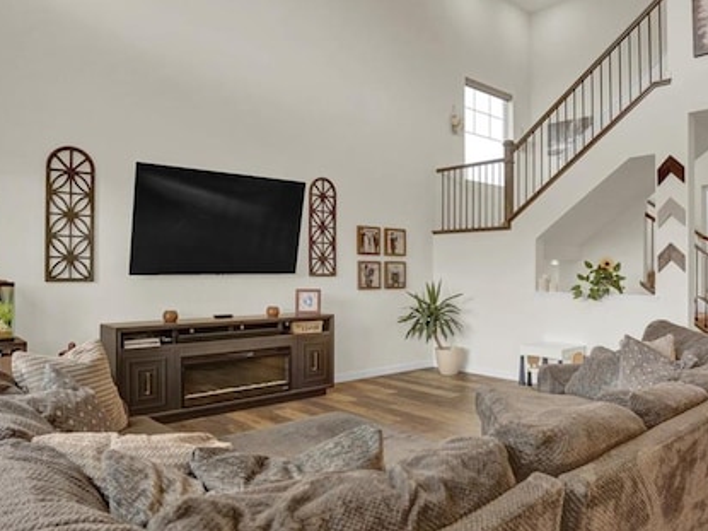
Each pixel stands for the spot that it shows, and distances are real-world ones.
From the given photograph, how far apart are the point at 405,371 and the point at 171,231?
3.21 metres

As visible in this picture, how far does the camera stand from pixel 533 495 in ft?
3.95

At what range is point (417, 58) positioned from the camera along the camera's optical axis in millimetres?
7091

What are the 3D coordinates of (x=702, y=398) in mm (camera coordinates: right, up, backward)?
(1305, -499, -2003)

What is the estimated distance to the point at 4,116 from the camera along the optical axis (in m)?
4.36

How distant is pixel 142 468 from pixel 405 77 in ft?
21.1

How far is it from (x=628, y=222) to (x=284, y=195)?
4965mm

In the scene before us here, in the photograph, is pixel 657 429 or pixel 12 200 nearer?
pixel 657 429

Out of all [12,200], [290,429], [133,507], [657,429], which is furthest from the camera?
[12,200]

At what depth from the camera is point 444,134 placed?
7.37 meters

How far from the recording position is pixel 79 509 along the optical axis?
41.1 inches

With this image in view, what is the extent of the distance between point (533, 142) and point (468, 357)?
3.84 m

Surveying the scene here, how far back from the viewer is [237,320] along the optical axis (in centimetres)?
513

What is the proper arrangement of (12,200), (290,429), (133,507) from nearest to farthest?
1. (133,507)
2. (290,429)
3. (12,200)

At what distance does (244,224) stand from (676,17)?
4.54 m

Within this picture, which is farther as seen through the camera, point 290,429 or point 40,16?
point 40,16

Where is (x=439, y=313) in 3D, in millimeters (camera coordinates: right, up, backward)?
(1034, -573, -6651)

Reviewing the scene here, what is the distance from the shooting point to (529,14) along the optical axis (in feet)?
29.1

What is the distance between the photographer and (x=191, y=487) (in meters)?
1.28

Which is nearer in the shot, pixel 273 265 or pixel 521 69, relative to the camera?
pixel 273 265

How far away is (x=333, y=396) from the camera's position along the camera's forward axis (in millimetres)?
5538

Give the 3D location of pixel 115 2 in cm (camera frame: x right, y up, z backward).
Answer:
(-197, 218, -485)

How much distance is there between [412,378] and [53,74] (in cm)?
446
